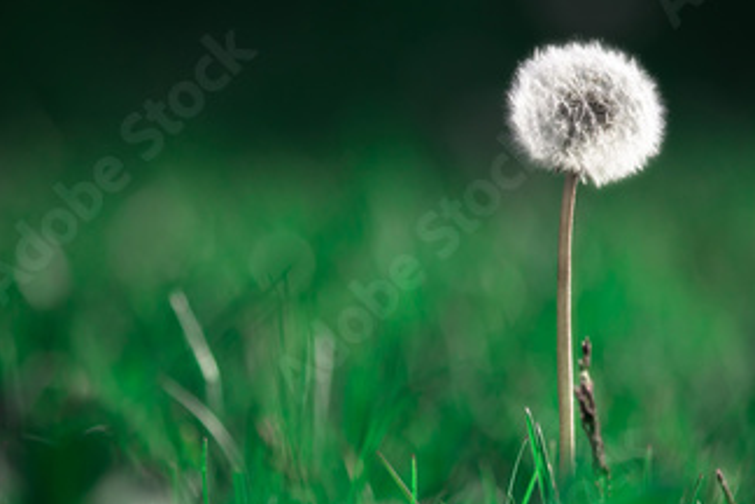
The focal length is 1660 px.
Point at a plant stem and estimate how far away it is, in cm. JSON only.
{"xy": [567, 334], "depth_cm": 46.9}
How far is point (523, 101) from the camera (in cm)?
50.2
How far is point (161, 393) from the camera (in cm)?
61.1
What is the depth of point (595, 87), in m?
0.507
